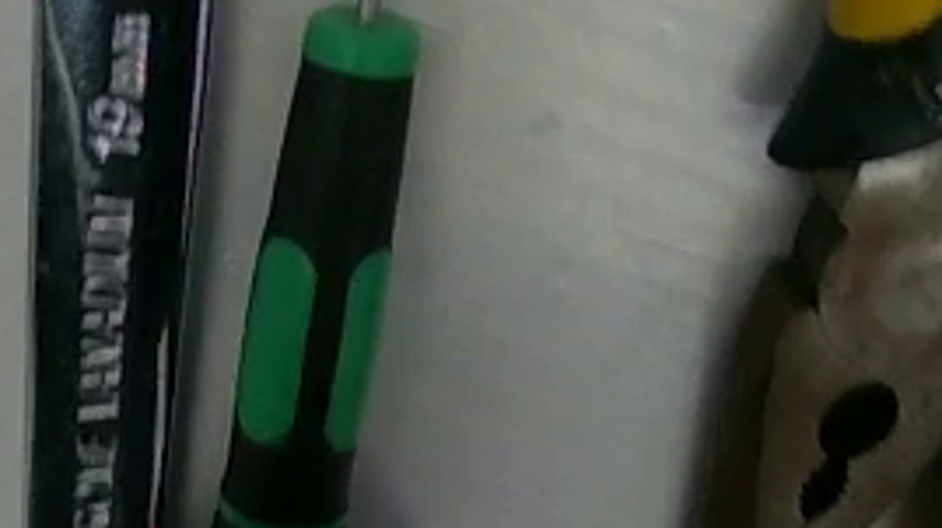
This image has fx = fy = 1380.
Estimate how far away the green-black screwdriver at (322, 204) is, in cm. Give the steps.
Real span: about 1.1 cm
Edge pixels: (276, 197), (394, 215)
Span in the image = sqrt((394 - 276)^2 + (215 - 197)^2) = 119 px
Depth = focal length * real span / span in the image = 1380 * 1.1 / 119 = 12.8 cm
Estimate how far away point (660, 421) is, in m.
0.14
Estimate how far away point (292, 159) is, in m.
0.12
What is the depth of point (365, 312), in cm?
12.6
